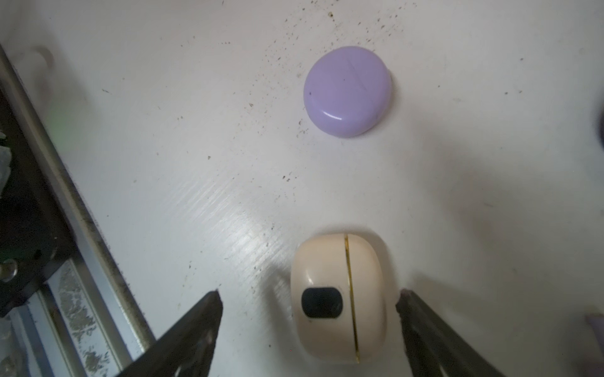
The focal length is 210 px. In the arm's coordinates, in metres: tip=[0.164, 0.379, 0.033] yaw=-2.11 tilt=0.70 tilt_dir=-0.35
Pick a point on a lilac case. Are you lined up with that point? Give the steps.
Lilac case: at (347, 92)
Spot straight below the gripper: (308, 301)
Offset right in the picture: about 0.022 m
Offset up in the picture: about 0.097 m
Picture right, in the arm's axes = (cos(yaw), sin(yaw)) = (cos(-2.11), sin(-2.11)) = (-0.513, -0.858)
Picture up, in the arm's axes = (-sin(yaw), cos(yaw)) = (0.858, -0.513)
Move = offset right * picture right + offset up * picture up = 0.022 * (-0.513, -0.858) + 0.097 * (0.858, -0.513) = (0.072, -0.069) m
Target = tip + move = (0.164, 0.379) + (0.072, -0.069) = (0.236, 0.310) m
Distance to move = sqrt(0.072^2 + (-0.069)^2) = 0.100 m
Lined up (within 0.02 m)? 0.100 >= 0.02, so no
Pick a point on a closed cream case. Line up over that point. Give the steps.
Closed cream case: at (340, 261)
Spot straight below the gripper: (308, 301)
Offset right in the picture: about 0.016 m
Offset up in the picture: about 0.016 m
Picture right, in the arm's axes = (cos(yaw), sin(yaw)) = (cos(-2.11), sin(-2.11)) = (-0.513, -0.858)
Picture up, in the arm's axes = (-sin(yaw), cos(yaw)) = (0.858, -0.513)
Move = offset right * picture right + offset up * picture up = 0.016 * (-0.513, -0.858) + 0.016 * (0.858, -0.513) = (0.006, -0.022) m
Target = tip + move = (0.164, 0.379) + (0.006, -0.022) = (0.170, 0.357) m
Distance to move = sqrt(0.006^2 + (-0.022)^2) = 0.023 m
Lined up to begin with (within 0.02 m)? 0.023 >= 0.02, so no
